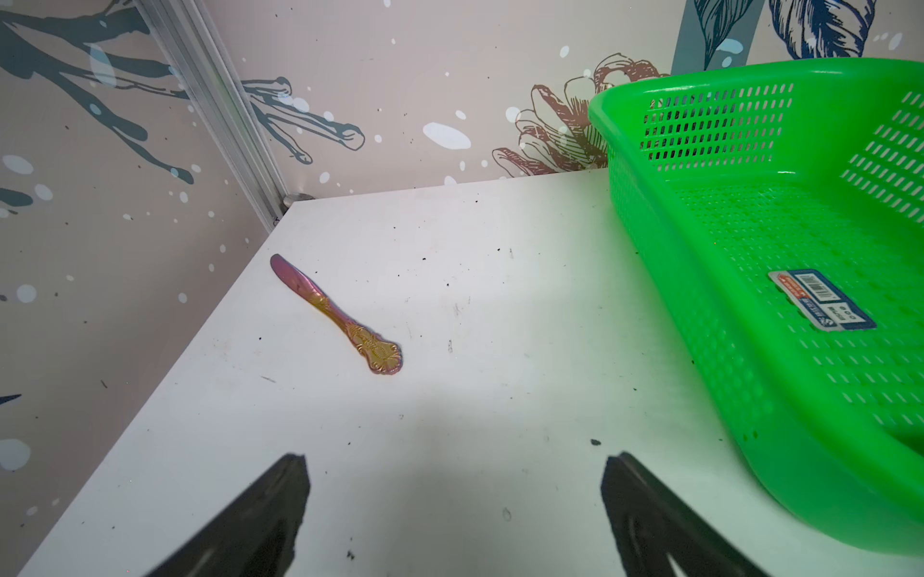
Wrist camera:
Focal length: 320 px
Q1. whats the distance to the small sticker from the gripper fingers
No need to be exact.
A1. ~12 in.

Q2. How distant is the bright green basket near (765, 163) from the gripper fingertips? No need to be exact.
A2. ~17 in.

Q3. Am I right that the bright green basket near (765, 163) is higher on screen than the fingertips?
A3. Yes.

